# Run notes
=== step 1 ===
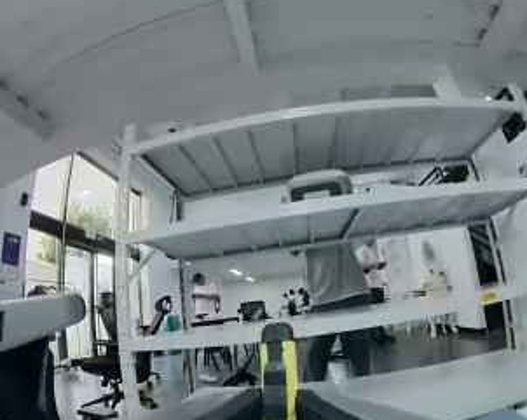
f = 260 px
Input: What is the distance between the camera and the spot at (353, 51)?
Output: I'd say 5.8 feet.
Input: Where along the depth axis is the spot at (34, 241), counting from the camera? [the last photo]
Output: It's roughly 11.9 feet from the lens.
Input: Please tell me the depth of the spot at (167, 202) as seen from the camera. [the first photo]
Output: Approximately 22.3 feet.
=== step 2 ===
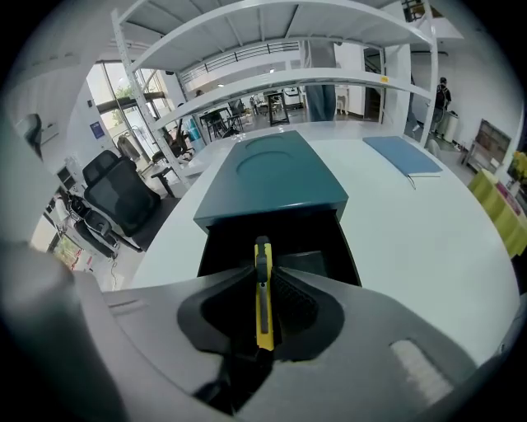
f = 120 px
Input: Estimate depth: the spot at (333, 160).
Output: Close to 0.8 feet.
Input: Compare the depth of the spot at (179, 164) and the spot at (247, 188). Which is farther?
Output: The farther one is the spot at (179, 164).
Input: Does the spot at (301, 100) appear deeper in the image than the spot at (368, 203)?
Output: Yes.
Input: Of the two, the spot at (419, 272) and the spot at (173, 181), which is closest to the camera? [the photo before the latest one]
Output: Should be the spot at (173, 181).
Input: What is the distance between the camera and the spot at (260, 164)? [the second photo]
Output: Looks like 0.5 feet.
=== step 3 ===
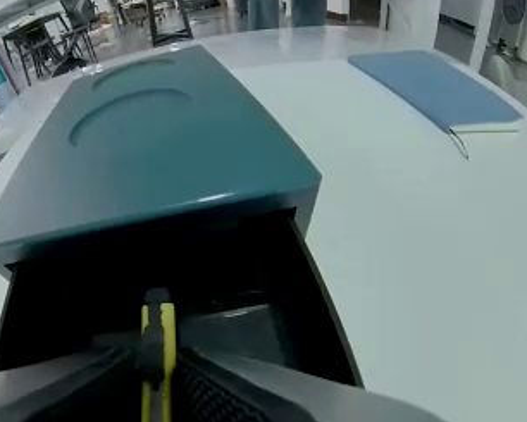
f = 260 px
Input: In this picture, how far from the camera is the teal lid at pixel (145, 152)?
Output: I'd estimate 0.4 feet.
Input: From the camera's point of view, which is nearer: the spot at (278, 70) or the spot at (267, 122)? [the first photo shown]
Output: The spot at (267, 122) is the nearer one.
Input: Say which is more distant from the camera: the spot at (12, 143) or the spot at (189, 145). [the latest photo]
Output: The spot at (12, 143) is the more distant one.
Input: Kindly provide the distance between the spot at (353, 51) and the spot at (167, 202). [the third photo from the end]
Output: It's about 19.6 feet.
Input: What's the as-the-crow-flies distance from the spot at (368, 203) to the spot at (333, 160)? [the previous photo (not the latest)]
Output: Around 0.5 feet.
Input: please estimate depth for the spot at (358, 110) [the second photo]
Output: I'd say 6.8 feet.
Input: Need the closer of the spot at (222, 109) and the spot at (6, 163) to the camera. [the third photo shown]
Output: The spot at (222, 109).
